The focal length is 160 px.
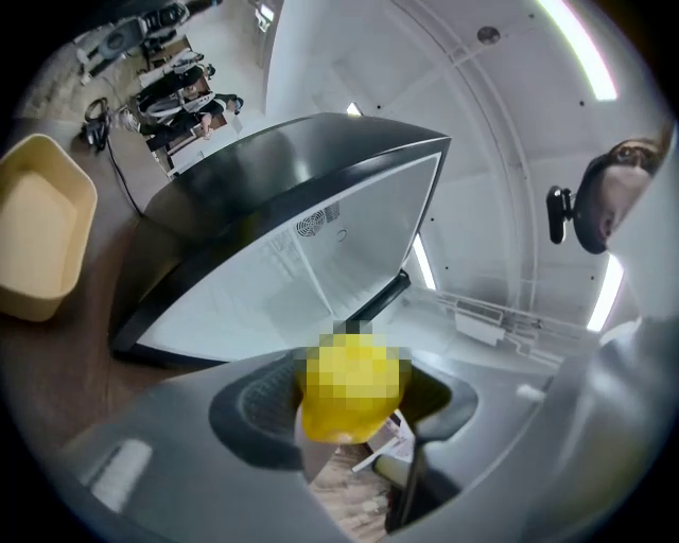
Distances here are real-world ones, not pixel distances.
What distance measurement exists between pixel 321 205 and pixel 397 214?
0.26 metres

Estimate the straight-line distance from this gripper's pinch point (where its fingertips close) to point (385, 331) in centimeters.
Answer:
438.3

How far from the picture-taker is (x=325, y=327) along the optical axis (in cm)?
43.5

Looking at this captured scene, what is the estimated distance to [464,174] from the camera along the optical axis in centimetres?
167.3

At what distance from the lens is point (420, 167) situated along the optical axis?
0.22 meters

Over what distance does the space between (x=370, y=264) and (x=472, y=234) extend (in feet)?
8.45

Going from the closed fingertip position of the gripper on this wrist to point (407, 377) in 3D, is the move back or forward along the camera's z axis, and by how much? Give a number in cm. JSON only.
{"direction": "back", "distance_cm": 2.6}

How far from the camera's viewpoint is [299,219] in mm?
125

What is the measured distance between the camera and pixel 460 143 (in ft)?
4.70

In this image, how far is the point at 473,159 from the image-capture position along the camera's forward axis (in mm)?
1439

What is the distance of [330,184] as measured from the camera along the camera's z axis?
0.390 ft

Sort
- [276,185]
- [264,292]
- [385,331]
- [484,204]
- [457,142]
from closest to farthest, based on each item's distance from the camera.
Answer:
[276,185]
[264,292]
[457,142]
[484,204]
[385,331]

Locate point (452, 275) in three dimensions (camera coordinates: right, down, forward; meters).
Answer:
(2.222, 0.086, 2.833)

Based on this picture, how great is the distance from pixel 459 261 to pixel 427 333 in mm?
1859

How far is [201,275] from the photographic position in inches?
3.69

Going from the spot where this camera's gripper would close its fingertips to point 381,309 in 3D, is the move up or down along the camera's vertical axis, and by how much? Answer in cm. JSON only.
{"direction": "down", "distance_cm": 6.5}

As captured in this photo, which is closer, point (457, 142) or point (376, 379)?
point (376, 379)

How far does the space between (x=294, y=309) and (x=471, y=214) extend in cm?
271.6

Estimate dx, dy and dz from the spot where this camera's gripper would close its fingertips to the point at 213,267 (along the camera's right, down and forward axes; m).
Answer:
(-0.101, -0.056, -0.011)

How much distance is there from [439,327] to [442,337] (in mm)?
281

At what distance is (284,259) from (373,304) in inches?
11.62

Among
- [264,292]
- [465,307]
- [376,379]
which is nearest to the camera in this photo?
[376,379]

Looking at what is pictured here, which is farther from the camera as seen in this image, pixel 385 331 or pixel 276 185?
pixel 385 331

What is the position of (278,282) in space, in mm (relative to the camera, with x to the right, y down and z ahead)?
(-194, 36, 472)

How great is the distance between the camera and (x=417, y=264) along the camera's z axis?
127.87 inches

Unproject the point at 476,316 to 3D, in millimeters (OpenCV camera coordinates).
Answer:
(2398, 811, 2283)

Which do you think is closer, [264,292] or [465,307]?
[264,292]
